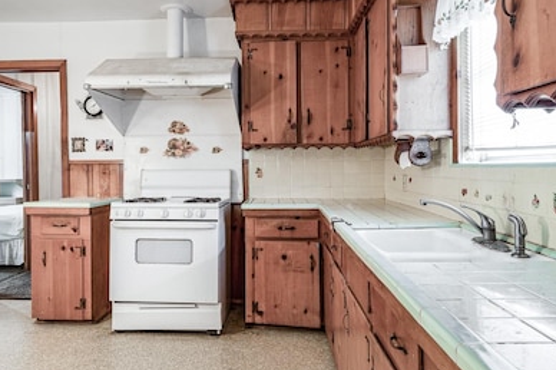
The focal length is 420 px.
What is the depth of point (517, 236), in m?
1.321
